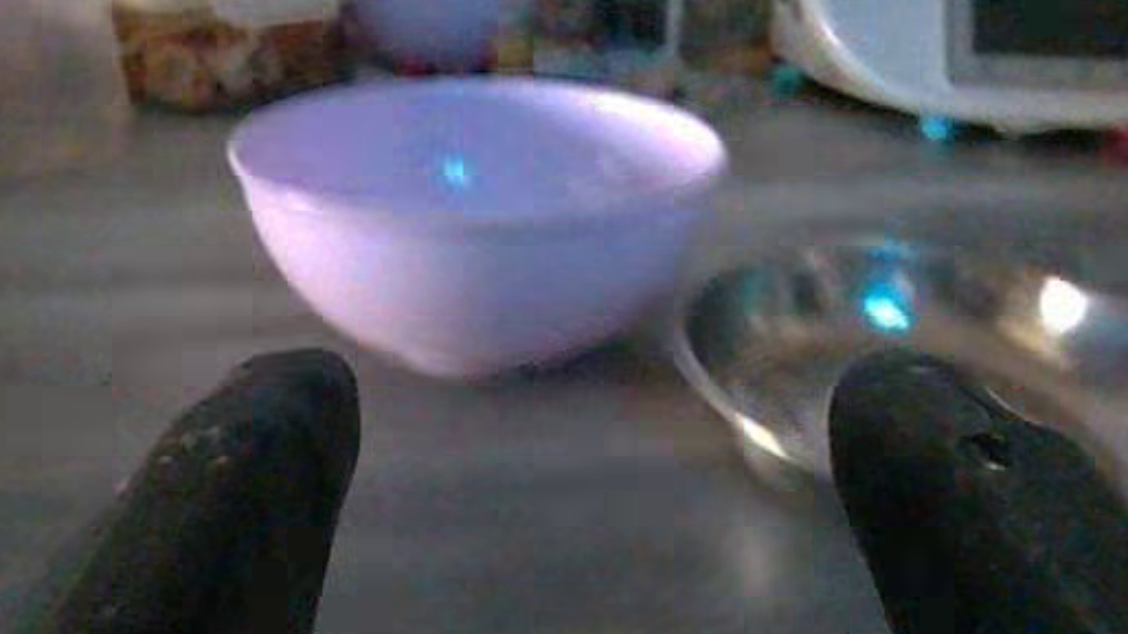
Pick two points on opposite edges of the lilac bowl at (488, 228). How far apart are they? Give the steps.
Real span ≈ 12.4 cm
Endpoints: (257, 228), (694, 228)
Apparent span = 694 − 257 = 437 px
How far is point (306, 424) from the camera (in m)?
0.086
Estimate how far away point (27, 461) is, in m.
0.253
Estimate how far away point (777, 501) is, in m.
0.235
